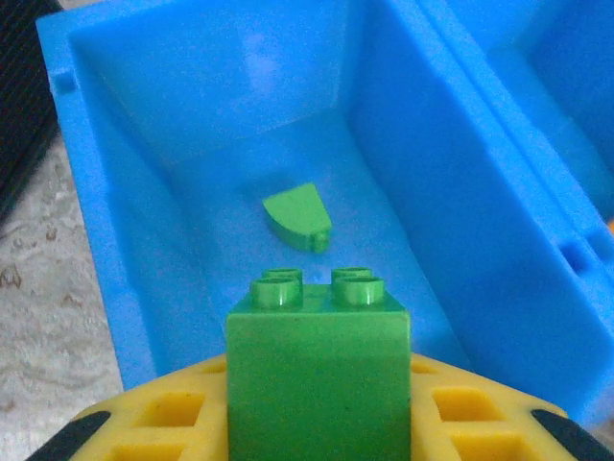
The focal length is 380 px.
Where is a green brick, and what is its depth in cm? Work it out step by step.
Pixel: (317, 364)
Opposite edges: (226, 363), (410, 363)
Size in the image = 410 - 226 = 184 px
Physical size: about 3.1 cm
Depth = focal length * physical size / size in the image = 380 * 3.1 / 184 = 6.4 cm
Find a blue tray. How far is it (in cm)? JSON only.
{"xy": [124, 220], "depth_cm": 13.7}
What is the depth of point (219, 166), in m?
0.251
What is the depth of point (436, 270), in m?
0.215
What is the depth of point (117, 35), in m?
0.158
